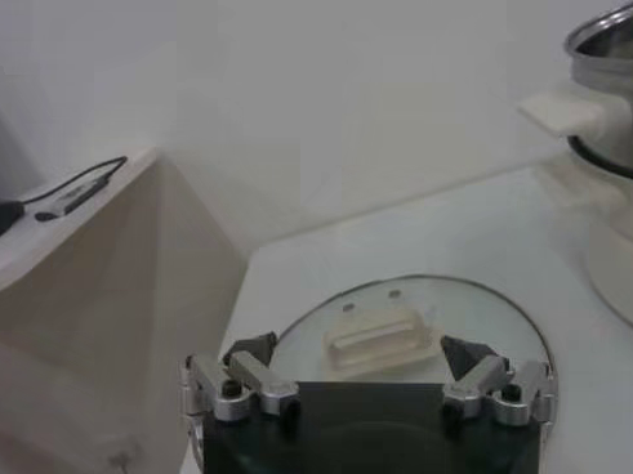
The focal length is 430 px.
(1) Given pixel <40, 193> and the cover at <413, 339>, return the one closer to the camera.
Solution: The cover at <413, 339> is closer.
